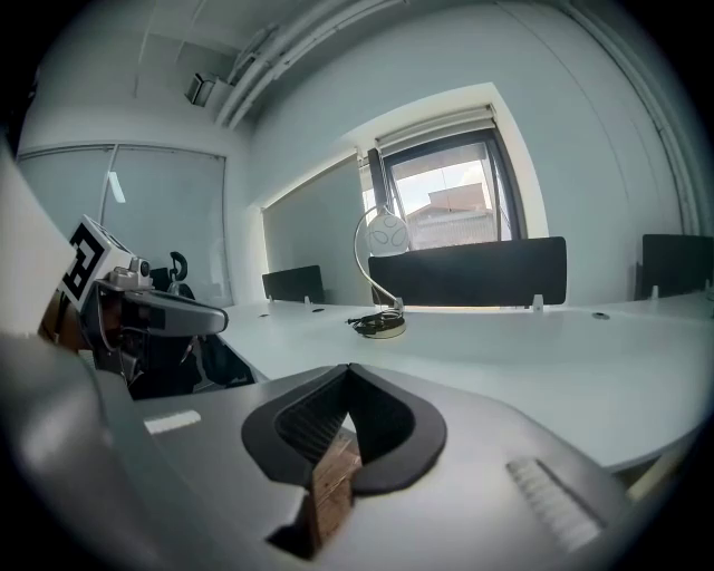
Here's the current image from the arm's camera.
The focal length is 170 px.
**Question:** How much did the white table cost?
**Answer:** The photo can't tell us that.

**Question:** Pick the farther one: the spot at (386, 238) or the surface at (358, 181).
**Answer:** surface at (358, 181)

**Question:** I'm trying to tell which is farther from the camera, the surface at (272, 303) or the surface at (398, 143).
**Answer:** surface at (272, 303)

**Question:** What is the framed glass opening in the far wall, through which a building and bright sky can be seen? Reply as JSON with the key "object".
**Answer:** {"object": "window"}

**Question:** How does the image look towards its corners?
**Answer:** The corners fade to black, as is common with a fisheye lens.

**Question:** How far into the scene is the surface at (404, 361), counting from the camera? Measure in m.
**Answer:** 0.348

